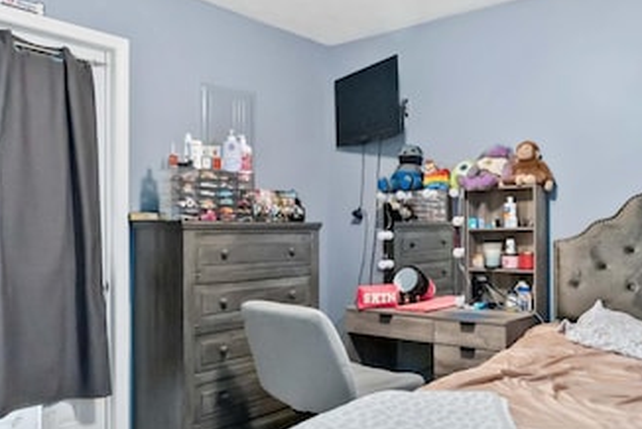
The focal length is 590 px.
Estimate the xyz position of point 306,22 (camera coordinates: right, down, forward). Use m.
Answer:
(-0.06, -1.17, 3.86)

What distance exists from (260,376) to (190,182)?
42.8 inches

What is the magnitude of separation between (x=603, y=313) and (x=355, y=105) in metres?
2.14

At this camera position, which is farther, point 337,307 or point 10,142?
point 337,307

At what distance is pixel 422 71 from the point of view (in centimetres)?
372

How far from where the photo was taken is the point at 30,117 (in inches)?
114

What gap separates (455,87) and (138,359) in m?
2.33

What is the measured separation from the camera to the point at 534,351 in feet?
7.07

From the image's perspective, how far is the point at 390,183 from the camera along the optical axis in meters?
3.71

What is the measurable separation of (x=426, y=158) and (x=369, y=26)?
3.02 ft

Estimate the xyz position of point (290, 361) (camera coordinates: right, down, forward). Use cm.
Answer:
(-11, 59, 236)

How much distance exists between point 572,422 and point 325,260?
2914mm

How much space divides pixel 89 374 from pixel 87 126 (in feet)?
3.87

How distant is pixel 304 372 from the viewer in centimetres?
231

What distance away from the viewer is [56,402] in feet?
9.72

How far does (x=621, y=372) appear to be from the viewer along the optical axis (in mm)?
1868

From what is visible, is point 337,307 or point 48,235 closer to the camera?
point 48,235

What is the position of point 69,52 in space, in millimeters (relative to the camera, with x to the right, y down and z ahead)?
(-1125, -732, 3066)

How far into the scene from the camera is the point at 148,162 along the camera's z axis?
132 inches

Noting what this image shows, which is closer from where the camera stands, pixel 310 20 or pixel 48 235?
pixel 48 235

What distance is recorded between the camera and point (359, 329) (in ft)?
10.9
